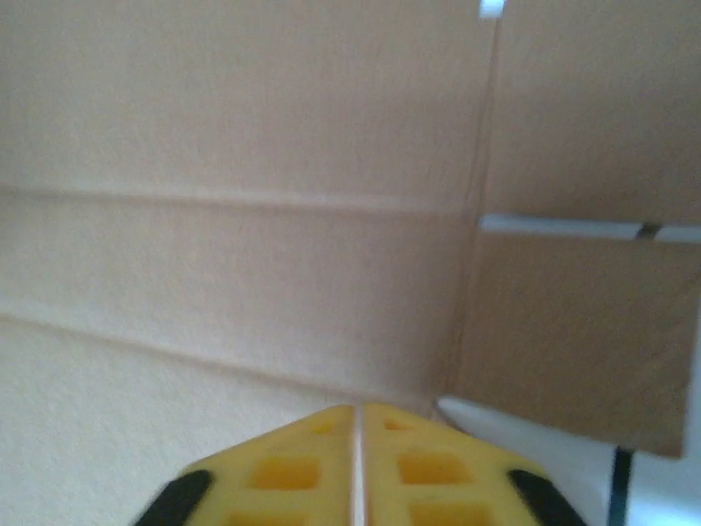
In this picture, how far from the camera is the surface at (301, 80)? 13 centimetres
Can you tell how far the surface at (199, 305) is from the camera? 14 centimetres
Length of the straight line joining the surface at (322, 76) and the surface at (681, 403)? 12 centimetres
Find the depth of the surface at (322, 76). 12 centimetres
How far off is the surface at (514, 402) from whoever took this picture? 11 centimetres
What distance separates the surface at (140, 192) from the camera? 15 centimetres
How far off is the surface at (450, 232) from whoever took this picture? 11 centimetres
